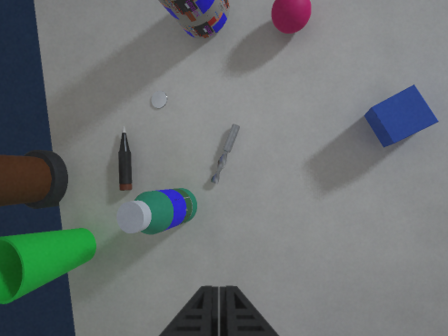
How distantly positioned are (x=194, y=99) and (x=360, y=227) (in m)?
0.25

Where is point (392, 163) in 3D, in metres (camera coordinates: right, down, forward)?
(0.176, -0.004, 0.293)

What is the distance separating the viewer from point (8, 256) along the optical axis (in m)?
0.34

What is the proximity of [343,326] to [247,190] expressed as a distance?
18.0 cm

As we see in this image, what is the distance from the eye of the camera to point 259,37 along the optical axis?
1.110 ft

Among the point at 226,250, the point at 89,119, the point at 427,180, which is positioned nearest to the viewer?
the point at 427,180

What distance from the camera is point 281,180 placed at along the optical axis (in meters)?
0.33

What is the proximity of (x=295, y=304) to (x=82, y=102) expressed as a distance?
0.40 metres

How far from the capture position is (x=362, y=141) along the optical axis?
11.89 inches

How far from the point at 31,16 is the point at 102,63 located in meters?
1.47

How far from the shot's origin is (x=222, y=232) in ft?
1.14

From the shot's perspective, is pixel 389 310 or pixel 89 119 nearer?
pixel 389 310

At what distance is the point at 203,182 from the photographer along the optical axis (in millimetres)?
356

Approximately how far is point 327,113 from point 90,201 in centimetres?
34.4

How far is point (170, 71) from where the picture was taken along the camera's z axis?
0.37m

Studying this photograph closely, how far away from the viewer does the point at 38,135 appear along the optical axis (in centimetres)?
141.3

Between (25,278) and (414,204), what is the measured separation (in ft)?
1.35

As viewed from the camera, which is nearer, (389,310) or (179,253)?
(389,310)

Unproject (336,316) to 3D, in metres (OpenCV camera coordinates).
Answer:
(0.123, 0.163, 0.306)

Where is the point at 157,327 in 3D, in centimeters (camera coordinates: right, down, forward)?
(-8.9, 21.3, 37.1)

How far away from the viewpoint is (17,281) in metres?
0.34

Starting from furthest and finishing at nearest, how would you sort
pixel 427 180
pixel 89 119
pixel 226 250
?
1. pixel 89 119
2. pixel 226 250
3. pixel 427 180
